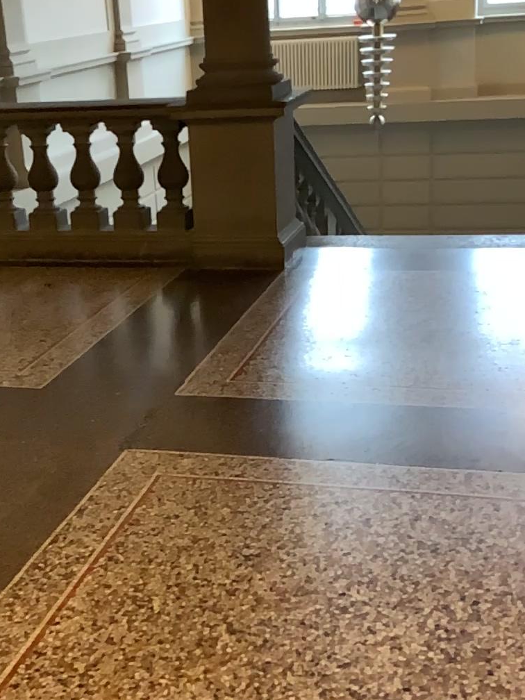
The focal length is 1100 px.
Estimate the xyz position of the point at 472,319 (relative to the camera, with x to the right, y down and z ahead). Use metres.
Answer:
(0.94, -0.14, 5.04)

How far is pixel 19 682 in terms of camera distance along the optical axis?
8.16 feet

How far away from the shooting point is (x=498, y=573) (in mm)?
2883

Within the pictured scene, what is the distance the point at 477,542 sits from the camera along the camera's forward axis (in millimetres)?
3053

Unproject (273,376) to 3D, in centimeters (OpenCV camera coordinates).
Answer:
(5, 10, 440)

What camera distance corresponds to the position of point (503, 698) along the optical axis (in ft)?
7.82

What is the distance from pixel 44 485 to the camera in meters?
3.50

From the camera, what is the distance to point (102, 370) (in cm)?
451

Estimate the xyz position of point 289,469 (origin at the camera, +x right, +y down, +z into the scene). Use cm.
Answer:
(9, 39, 356)

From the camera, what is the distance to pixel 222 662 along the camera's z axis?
255 centimetres

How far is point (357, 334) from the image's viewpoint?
4.88m

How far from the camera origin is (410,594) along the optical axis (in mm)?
2805
